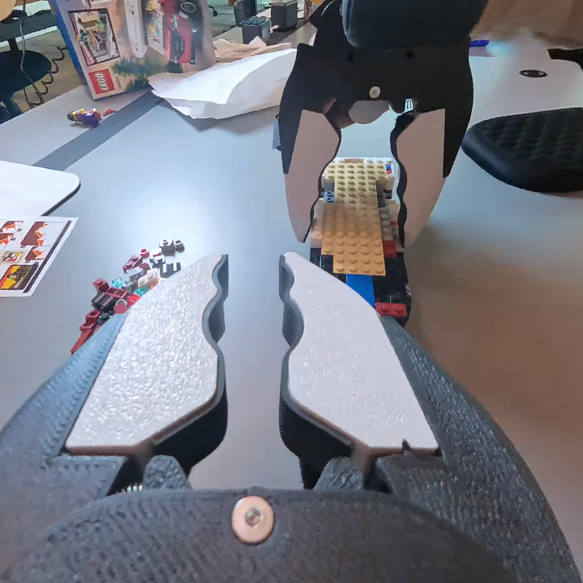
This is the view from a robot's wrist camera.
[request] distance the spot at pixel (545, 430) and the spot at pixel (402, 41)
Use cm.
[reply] 19.4 centimeters
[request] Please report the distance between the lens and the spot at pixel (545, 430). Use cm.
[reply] 19.5 centimeters
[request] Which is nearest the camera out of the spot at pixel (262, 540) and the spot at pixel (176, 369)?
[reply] the spot at pixel (262, 540)
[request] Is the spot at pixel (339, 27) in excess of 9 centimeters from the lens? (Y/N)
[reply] Y
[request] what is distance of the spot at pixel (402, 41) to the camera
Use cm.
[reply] 12.1 centimeters
